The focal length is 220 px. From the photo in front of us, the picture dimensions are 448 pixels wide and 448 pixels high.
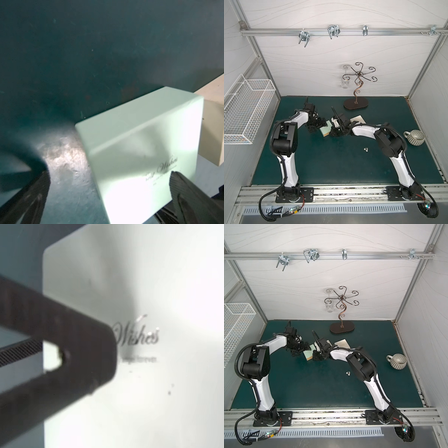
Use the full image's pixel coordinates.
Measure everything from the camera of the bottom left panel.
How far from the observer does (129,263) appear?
0.259ft

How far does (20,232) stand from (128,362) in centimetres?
19.8

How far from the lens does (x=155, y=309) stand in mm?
70

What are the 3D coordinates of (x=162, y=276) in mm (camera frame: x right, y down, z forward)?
(17, -17, 70)

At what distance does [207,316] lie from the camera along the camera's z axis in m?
0.06

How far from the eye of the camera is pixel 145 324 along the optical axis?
0.07 meters

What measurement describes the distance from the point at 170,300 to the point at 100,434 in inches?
2.01

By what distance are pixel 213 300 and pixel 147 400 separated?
34 millimetres

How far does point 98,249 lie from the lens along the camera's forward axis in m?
0.09

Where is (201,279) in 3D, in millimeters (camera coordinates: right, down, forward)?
(26, -15, 61)

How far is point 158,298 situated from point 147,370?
0.071ft

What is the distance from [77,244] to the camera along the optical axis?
9.8 cm

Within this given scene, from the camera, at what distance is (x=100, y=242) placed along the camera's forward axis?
3.49 inches

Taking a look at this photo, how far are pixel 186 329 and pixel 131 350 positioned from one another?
2.0cm

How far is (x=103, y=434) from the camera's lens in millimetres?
80

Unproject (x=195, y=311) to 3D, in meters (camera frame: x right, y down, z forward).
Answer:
(0.024, -0.006, 0.061)

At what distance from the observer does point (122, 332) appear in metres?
0.08
